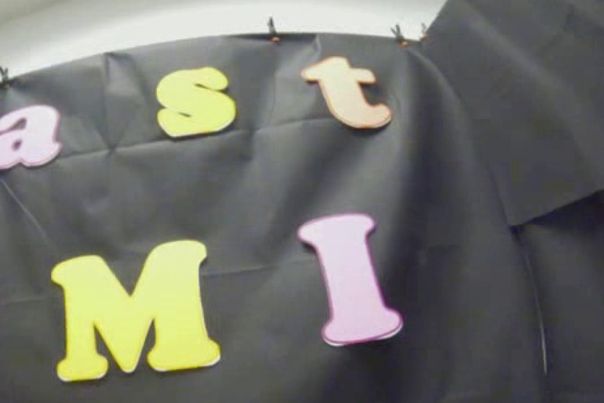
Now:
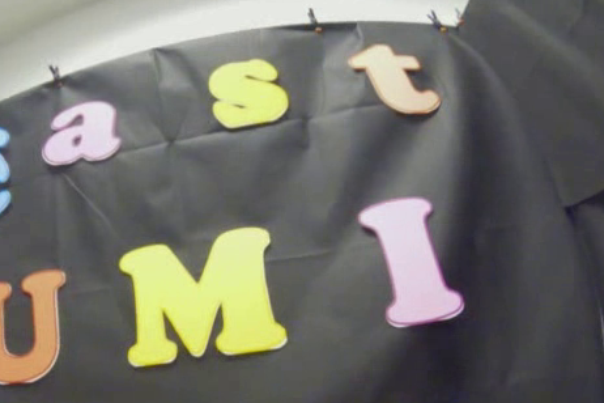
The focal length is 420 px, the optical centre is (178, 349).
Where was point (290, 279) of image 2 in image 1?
[226, 294]
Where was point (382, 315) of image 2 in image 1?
[318, 333]
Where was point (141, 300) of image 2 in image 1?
[72, 312]
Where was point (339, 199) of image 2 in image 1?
[279, 213]
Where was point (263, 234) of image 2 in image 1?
[200, 248]
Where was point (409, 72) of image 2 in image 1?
[363, 86]
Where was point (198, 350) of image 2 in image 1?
[129, 365]
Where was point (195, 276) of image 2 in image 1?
[128, 289]
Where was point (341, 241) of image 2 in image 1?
[280, 256]
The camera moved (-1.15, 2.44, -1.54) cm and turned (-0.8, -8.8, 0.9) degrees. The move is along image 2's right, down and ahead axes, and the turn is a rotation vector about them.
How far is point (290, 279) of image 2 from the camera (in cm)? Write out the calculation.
Match in image 1: (226, 294)
Lens distortion: too large to triangulate
Depth ~ 84.7 cm
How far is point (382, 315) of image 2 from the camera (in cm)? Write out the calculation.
Match in image 1: (318, 333)
Lens distortion: too large to triangulate
Depth ~ 77.3 cm
